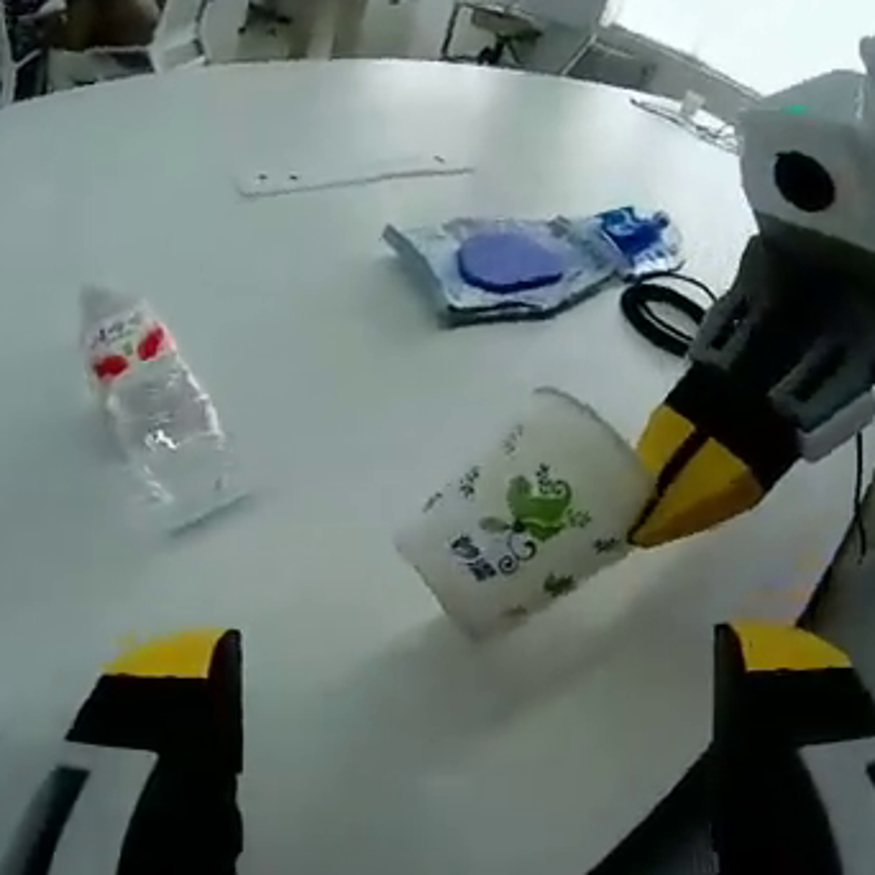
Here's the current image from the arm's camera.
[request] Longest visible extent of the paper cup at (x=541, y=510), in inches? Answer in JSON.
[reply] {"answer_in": 3.2}
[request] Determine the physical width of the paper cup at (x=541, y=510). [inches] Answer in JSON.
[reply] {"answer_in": 2.2}
